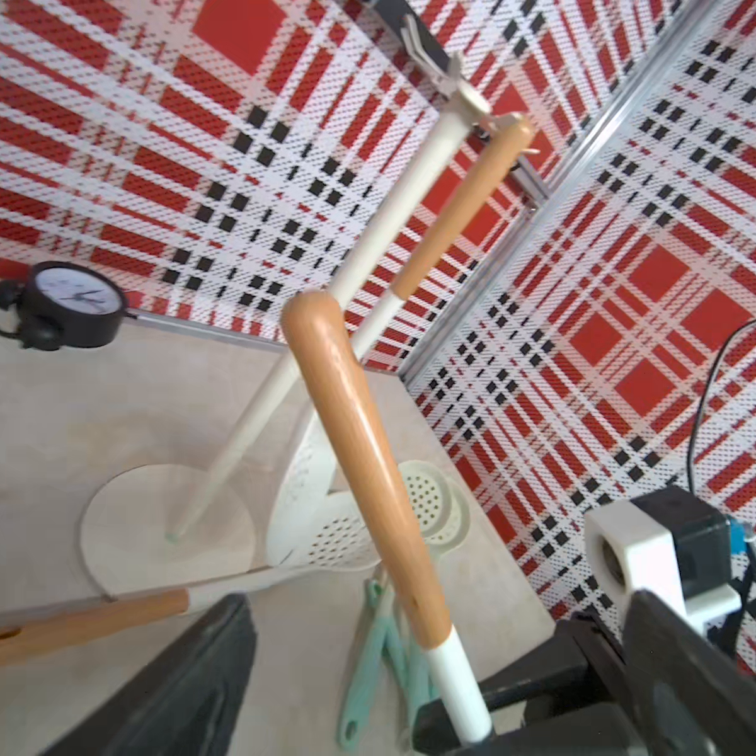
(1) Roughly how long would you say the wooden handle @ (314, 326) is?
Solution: About 12.2 centimetres
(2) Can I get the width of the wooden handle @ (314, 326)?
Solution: About 1.6 centimetres
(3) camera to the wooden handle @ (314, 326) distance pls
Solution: About 12.9 centimetres
